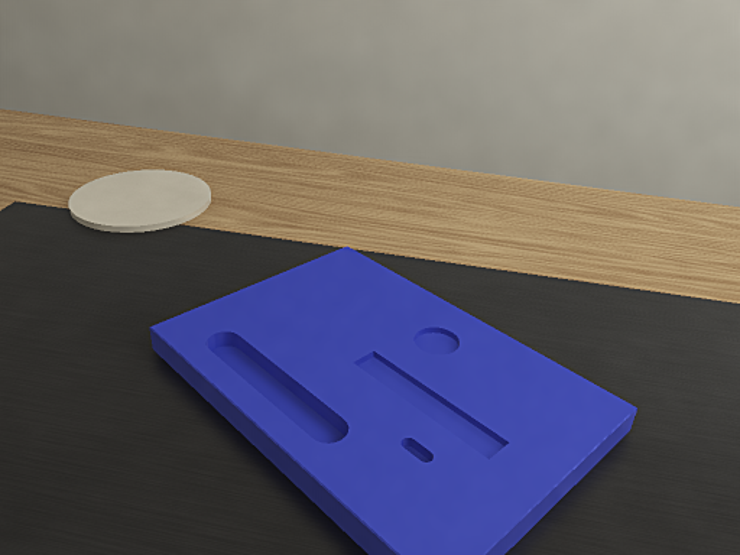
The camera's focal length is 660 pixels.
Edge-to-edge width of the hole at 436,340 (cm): 2
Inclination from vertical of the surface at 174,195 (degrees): 90
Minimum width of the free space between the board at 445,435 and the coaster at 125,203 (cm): 10
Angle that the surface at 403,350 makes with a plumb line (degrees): 90
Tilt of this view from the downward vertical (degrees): 59
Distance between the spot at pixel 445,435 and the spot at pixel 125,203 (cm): 27
